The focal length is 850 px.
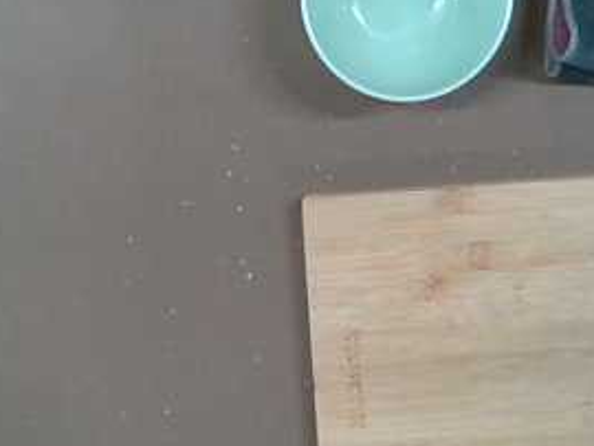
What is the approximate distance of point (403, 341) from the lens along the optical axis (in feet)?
1.807

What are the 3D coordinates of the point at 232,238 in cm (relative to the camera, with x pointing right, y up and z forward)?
(-4.2, -1.0, 54.8)

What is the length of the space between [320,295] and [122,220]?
136mm

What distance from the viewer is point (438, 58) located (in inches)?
19.89

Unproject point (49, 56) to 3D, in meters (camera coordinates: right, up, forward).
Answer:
(-0.156, 0.105, 0.527)

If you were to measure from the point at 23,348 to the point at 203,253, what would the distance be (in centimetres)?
13.6

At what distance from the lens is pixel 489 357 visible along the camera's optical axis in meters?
0.553

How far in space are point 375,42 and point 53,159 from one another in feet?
0.705

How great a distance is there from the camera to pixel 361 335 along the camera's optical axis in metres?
0.549

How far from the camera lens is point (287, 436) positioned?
572mm

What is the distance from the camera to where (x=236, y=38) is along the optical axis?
1.731ft

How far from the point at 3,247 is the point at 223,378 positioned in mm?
167

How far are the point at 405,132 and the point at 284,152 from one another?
77 mm

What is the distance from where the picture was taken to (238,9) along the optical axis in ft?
1.721

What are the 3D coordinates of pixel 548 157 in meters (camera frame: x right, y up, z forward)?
(0.159, 0.042, 0.543)

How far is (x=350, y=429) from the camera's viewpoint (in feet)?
1.840

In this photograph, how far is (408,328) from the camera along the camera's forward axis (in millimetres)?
549

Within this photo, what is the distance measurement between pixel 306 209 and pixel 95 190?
13.6 centimetres
